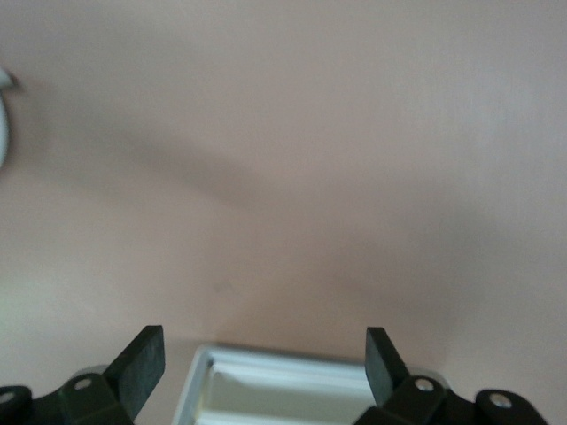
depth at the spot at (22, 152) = 317 millimeters
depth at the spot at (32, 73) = 291 millimeters
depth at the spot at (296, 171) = 314 millimeters
